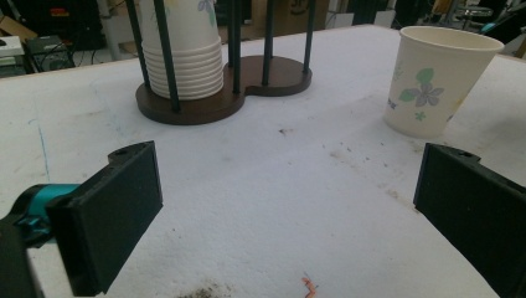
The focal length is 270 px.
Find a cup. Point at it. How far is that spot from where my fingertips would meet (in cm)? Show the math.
Where the fingertips would meet: pixel (286, 166), depth ~ 11.4 cm
Cup: pixel (445, 55), depth ~ 19.5 cm
Ahead = object depth - fingertip depth = 19.5 - 11.4 = 8.1 cm
Right of the fingertips ~ 12.4 cm
Down from the fingertips ~ -7.6 cm
Straight-line distance = sqrt(ahead**2 + right**2 + down**2) = sqrt(8.1**2 + 12.4**2 + (-7.6)**2) = 16.6 cm
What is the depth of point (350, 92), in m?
0.312
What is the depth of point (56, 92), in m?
0.276
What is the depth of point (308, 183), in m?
0.185
